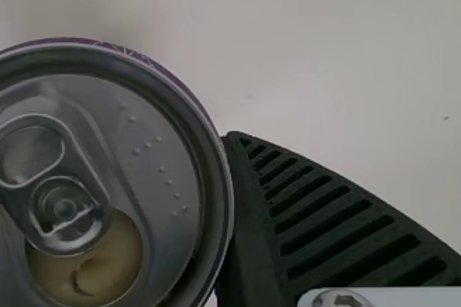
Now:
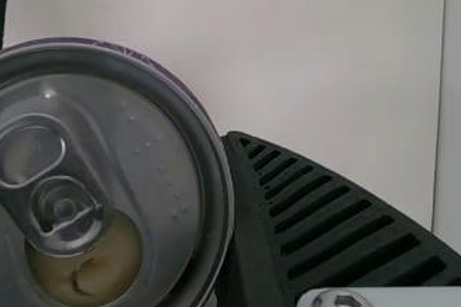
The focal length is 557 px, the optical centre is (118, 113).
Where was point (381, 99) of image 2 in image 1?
[440, 165]
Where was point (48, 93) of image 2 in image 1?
moved
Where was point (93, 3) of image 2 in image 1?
out of view
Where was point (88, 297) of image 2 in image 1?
moved
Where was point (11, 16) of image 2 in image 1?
out of view
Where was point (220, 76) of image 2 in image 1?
hidden
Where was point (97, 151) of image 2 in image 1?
moved
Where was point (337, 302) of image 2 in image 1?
on the gripper
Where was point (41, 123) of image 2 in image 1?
moved
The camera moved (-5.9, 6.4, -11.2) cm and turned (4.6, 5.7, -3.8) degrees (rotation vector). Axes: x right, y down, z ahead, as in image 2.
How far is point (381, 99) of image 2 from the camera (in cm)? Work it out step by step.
Same point in image 1: (440, 165)
Lens distortion: small
Corrected for the turn = (440, 165) rotated by (-4.6, -5.7, 3.8) degrees = (368, 226)
Parallax in y = 226 - 99 = 127 px
Pixels from centre = 226 - 113 = 113 px
Depth = (focal length * move down - pixels from centre * move ahead) / parallax = (557 * 6.4 - 113 * (-11.2)) / 127 = (3564.8 - (-1265.6)) / 127 = 4830.4 / 127 = 38.0 cm
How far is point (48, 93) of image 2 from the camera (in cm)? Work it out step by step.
Same point in image 1: it moved, so can't triangulate
Depth ≈ 9.1 cm
